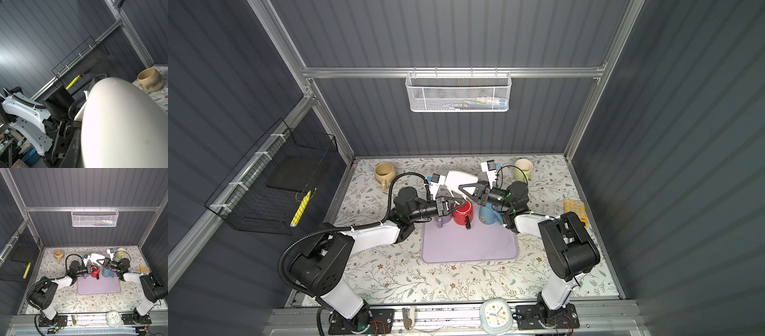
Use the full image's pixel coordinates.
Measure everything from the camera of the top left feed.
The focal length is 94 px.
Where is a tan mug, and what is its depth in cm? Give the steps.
Position in the image: (150, 79)
Opposite edges: (150, 92), (150, 68)
Span in pixels = 92 - 68 = 24 px
Physical span ≈ 11.4 cm
Distance from the camera = focal length × physical span / span in pixels = 94 × 11.4 / 24 = 44.7 cm
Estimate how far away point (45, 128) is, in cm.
26.9
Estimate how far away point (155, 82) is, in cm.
42.1
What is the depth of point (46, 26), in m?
0.64
